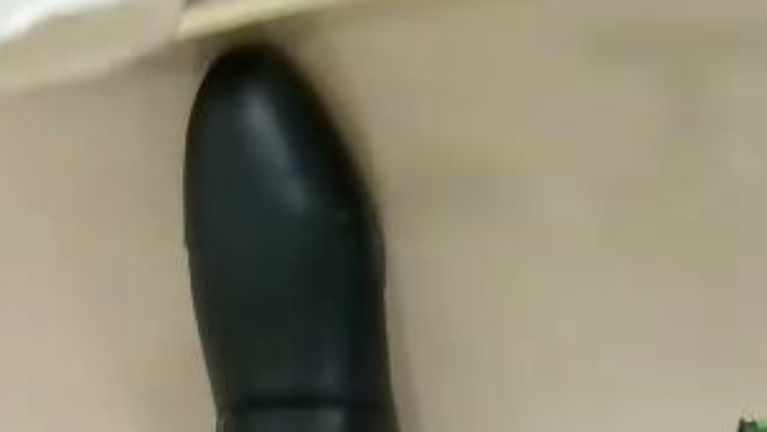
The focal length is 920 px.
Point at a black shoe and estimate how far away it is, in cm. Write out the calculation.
Position in the image: (283, 237)
Edges: (210, 374), (388, 346)
Span in the image = sqrt((388 - 210)**2 + (374 - 346)**2) = 180 px
Actual span ~ 7.5 cm
Depth = focal length * actual span / span in the image = 920 * 7.5 / 180 = 38.3 cm
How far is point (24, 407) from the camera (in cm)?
43.7
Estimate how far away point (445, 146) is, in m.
0.39
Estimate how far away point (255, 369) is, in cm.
34.5
